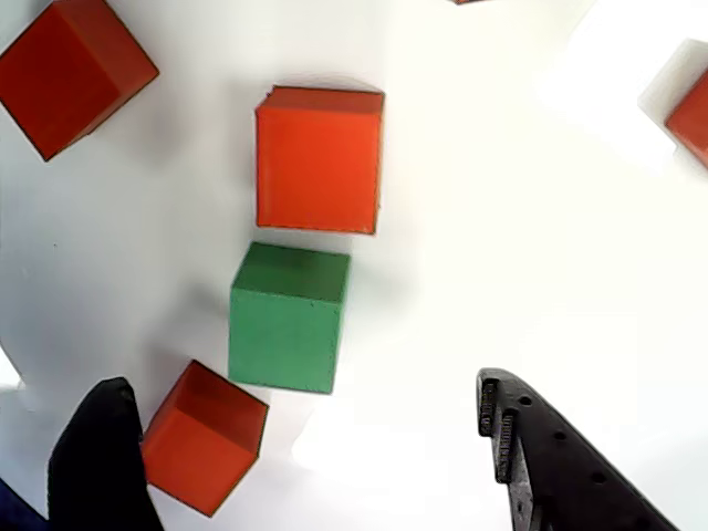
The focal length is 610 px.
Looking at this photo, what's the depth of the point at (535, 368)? Around 14.1 cm
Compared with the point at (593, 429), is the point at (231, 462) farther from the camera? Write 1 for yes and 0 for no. 0
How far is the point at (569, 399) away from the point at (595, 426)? Around 1.3 cm
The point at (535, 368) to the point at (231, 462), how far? Around 7.5 cm
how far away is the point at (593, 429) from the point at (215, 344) Around 9.9 cm
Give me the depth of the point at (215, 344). Around 13.7 cm
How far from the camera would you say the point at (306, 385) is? Around 11.8 cm
